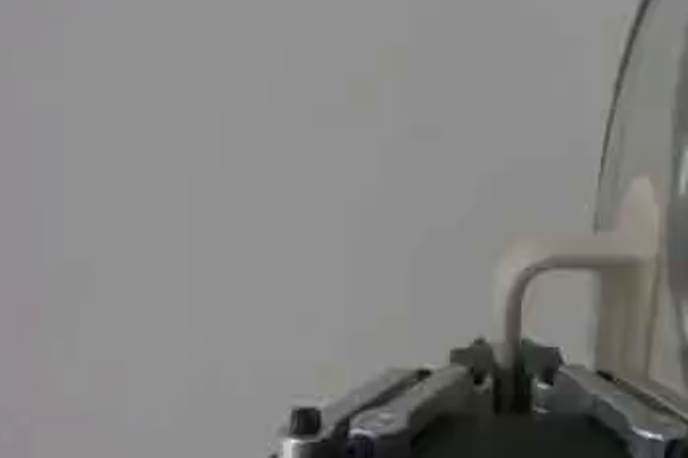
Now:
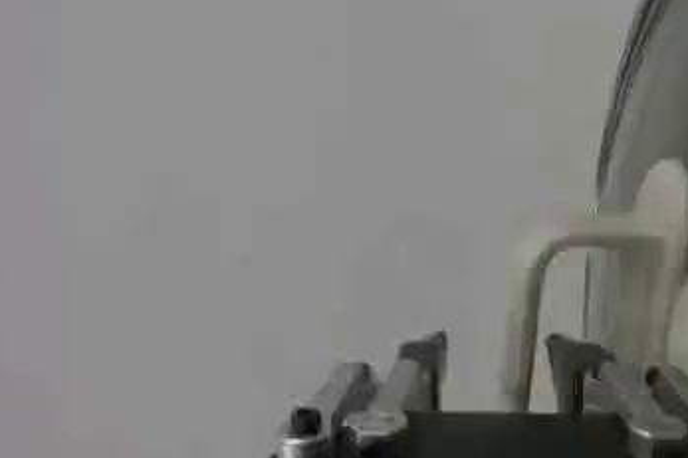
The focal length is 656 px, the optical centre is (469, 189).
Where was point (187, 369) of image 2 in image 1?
[270, 374]
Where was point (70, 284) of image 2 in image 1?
[154, 298]
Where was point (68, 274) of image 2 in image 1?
[152, 289]
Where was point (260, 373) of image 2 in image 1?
[340, 373]
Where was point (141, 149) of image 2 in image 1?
[212, 163]
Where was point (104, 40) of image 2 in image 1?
[170, 62]
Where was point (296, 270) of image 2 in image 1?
[367, 269]
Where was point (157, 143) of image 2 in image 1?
[227, 156]
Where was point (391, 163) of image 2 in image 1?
[451, 156]
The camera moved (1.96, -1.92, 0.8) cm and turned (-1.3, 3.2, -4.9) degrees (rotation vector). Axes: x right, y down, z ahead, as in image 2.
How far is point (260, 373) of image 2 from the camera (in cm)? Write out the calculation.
Match in image 1: (340, 373)
Lens distortion: small
Corrected for the turn = (340, 373) rotated by (1.3, -3.2, 4.9) degrees = (288, 346)
Disparity in x = 288 - 260 = 28 px
Pixels from centre = 288 - 469 = -181 px
Depth = (focal length * move right - pixels from centre * move ahead) / disparity = (656 * 1.96 - (-181) * 0.8) / 28 = (1285.76 - (-144.8)) / 28 = 1430.56 / 28 = 51.1 cm
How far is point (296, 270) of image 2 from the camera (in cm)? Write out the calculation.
Match in image 1: (367, 269)
Lens distortion: small
Corrected for the turn = (367, 269) rotated by (1.3, -3.2, 4.9) degrees = (324, 244)
Disparity in x = 324 - 296 = 28 px
Pixels from centre = 324 - 469 = -145 px
Depth = (focal length * move right - pixels from centre * move ahead) / disparity = (656 * 1.96 - (-145) * 0.8) / 28 = (1285.76 - (-116)) / 28 = 1401.76 / 28 = 50.1 cm
